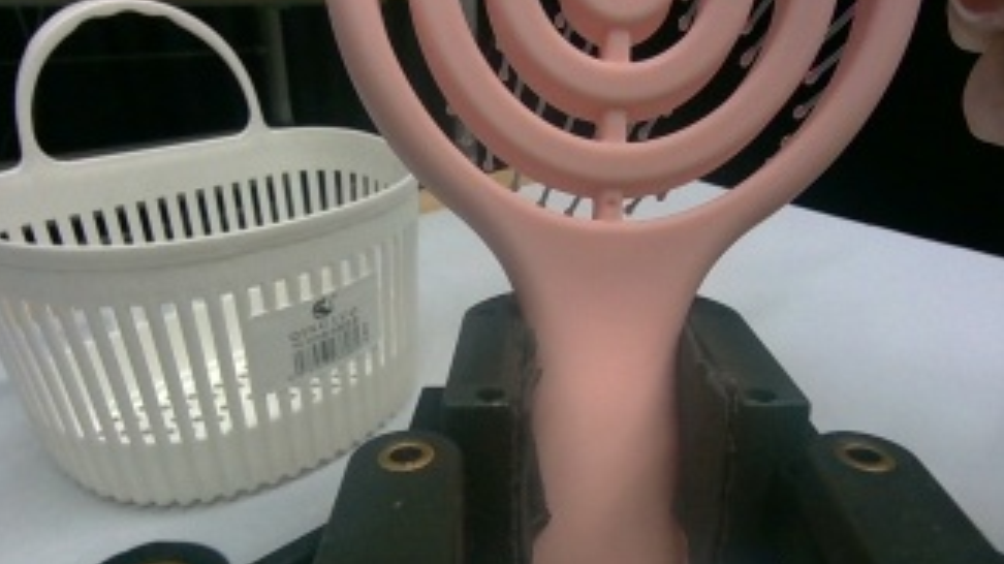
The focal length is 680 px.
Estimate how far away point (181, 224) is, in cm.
28.7
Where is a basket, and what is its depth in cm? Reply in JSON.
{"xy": [187, 274], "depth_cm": 19.1}
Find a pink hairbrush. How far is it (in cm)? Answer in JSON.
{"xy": [608, 271], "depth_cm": 7.9}
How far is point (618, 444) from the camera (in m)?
0.082
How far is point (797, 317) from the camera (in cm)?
38.9
